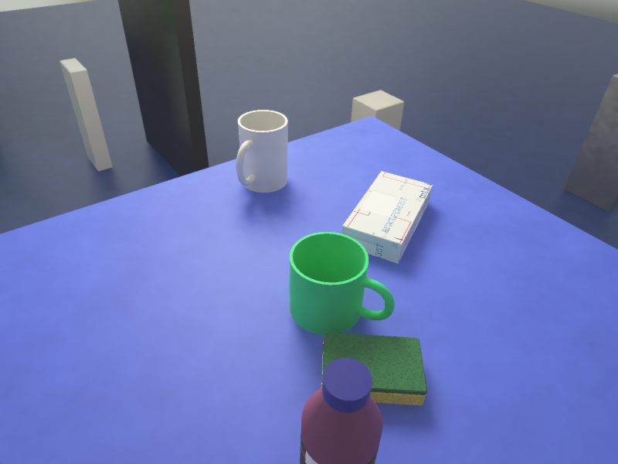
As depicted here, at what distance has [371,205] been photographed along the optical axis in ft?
2.101

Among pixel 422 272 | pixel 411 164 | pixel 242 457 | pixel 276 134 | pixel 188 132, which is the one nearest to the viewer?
pixel 242 457

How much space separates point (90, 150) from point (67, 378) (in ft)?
5.857

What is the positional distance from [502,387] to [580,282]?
20.6cm

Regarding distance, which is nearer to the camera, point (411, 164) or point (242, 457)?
point (242, 457)

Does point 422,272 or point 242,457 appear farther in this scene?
point 422,272

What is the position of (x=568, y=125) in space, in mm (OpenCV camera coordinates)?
(1395, -570, 2555)

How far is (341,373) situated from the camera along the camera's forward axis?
291 millimetres

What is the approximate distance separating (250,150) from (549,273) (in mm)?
425

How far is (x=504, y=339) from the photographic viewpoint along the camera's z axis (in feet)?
1.674

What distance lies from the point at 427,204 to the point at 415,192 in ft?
0.130

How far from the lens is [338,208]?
0.688m

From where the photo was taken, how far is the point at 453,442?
419 mm

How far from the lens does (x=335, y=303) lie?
1.566 ft

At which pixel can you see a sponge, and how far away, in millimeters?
(384, 364), 452 millimeters

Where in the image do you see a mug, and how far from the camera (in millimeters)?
[263, 151], 671 millimeters

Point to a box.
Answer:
[388, 215]

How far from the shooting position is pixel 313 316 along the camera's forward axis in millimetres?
493

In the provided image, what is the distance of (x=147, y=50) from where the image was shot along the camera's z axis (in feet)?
5.983

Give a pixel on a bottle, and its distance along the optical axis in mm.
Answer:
(341, 417), 289 mm

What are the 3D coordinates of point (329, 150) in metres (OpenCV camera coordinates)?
(0.035, -0.140, 0.821)
